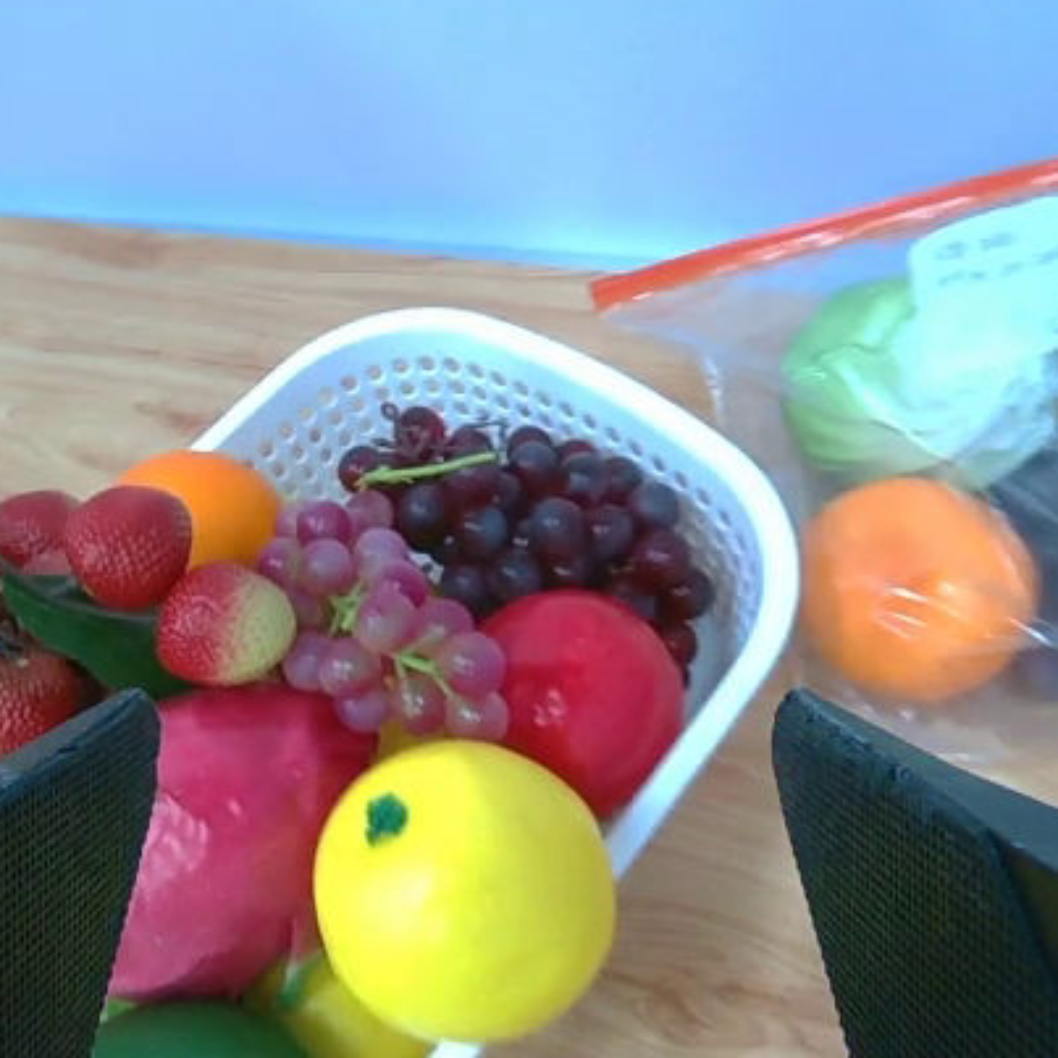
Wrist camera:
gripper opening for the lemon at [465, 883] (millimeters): 76
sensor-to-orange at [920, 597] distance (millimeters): 343
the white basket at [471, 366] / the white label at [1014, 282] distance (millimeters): 201
